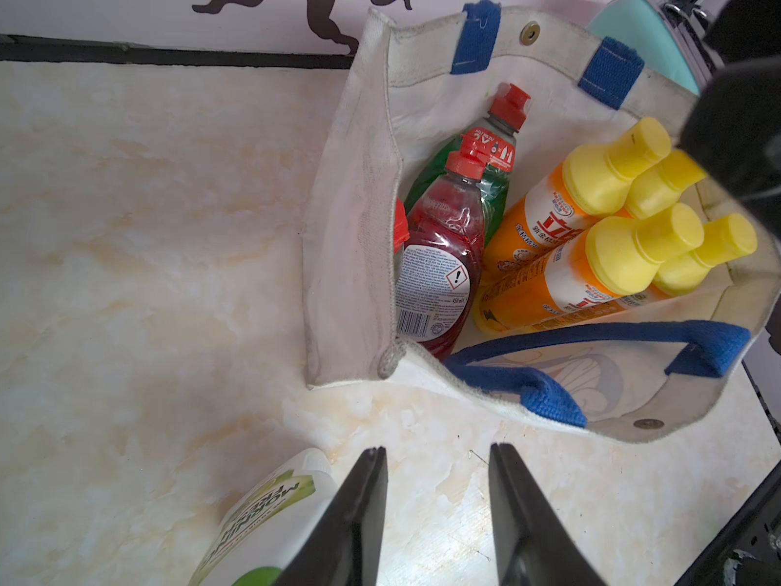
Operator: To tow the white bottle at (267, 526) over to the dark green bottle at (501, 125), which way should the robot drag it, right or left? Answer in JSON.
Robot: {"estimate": "right"}
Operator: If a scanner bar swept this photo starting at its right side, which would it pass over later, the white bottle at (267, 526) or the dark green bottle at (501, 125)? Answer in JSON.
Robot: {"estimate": "the white bottle"}
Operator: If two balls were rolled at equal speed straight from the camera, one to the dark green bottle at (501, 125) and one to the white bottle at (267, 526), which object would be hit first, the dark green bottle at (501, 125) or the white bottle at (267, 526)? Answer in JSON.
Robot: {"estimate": "the white bottle"}
